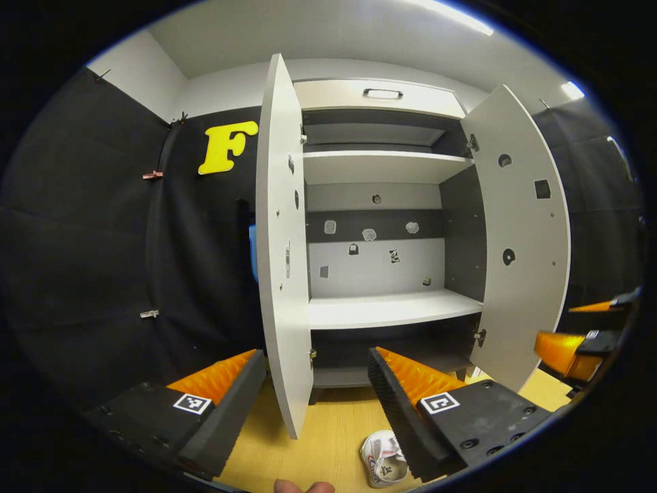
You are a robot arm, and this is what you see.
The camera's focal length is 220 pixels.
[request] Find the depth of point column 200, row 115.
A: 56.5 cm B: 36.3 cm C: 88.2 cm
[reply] C
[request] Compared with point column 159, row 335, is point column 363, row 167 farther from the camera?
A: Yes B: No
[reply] B
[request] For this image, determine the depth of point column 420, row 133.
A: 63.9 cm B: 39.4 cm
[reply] A
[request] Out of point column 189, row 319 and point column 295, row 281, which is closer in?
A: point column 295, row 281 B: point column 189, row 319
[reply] A
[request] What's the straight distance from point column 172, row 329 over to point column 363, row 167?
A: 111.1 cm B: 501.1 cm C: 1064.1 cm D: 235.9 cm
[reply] A
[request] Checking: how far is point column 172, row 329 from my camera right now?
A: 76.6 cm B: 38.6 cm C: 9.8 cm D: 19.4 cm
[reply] A
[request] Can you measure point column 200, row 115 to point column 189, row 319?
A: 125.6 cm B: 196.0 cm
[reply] A
